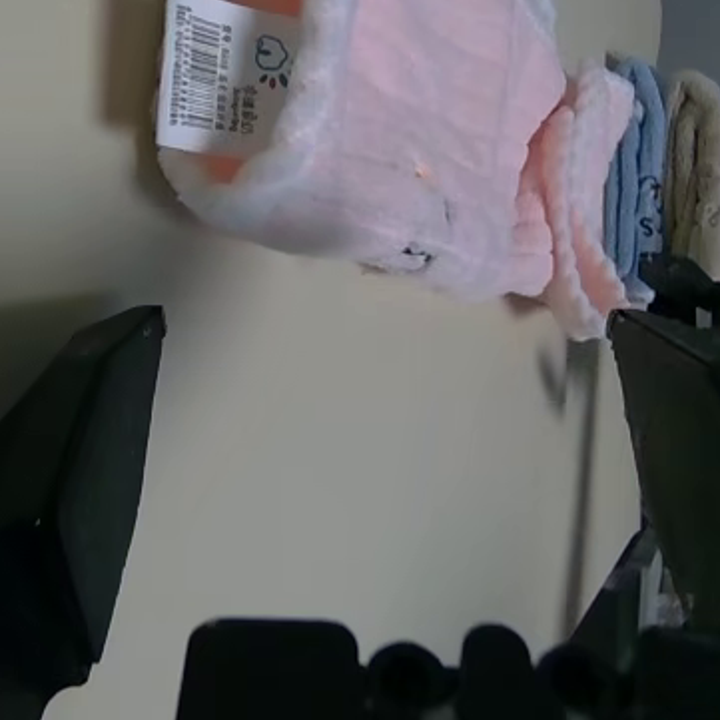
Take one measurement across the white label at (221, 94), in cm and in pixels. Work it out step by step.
Actual size ≈ 2.7 cm
Edge pixels: (212, 154), (235, 4)
Size in the image = √((235 - 212)² + (154 - 4)²) = 152 px
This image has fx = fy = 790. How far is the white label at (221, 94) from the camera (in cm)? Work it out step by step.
Distance = focal length × actual size / size in the image = 790 × 2.7 / 152 = 14.0 cm
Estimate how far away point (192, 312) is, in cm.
14.9
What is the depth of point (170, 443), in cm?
14.4
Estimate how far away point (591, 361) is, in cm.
54.5
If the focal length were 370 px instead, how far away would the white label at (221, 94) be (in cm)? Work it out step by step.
Distance = focal length × actual size / size in the image = 370 × 2.7 / 152 = 6.6 cm
